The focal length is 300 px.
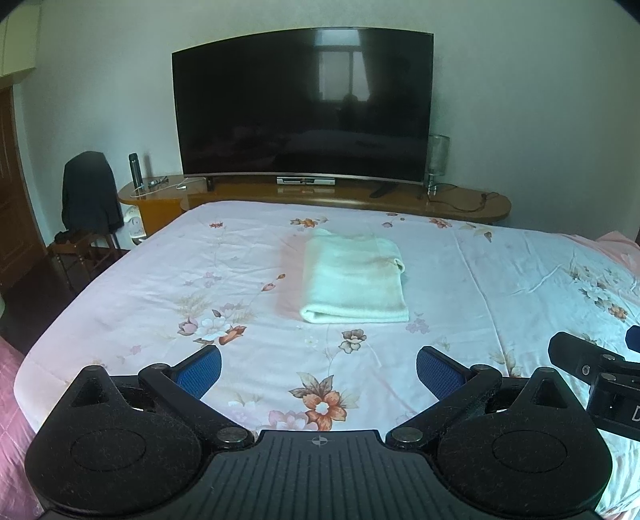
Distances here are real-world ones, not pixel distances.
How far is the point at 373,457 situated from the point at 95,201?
2421 millimetres

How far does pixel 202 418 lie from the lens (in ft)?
0.218

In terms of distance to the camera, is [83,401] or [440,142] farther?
[440,142]

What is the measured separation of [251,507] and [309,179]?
1367 mm

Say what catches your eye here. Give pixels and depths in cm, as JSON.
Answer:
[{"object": "lamp", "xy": [439, 160], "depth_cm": 126.4}, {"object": "dark jacket", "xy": [89, 191], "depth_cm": 166.5}, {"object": "dark flask", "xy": [135, 167], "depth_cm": 148.2}, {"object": "television", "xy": [304, 108], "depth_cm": 112.7}, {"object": "wooden worktop", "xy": [461, 199], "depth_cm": 123.6}, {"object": "small garment", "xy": [353, 279], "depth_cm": 53.5}]

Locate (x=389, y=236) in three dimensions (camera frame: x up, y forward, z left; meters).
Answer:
(0.103, 0.743, -0.173)

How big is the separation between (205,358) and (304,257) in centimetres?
53.7

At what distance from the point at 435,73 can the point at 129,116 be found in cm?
185.9

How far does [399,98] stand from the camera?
40.41 inches

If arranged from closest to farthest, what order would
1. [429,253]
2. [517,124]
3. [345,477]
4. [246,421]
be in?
[345,477], [246,421], [429,253], [517,124]

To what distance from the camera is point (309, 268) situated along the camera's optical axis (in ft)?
1.794

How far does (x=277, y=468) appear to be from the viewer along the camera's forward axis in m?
0.051

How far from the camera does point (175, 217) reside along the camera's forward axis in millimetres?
1368

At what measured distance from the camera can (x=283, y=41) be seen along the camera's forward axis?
954 mm

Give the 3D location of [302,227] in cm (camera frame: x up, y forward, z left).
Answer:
(12.9, 77.3, 4.9)

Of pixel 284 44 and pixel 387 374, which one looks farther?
pixel 284 44

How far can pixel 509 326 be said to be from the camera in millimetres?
460

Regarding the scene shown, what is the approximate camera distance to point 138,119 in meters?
1.478
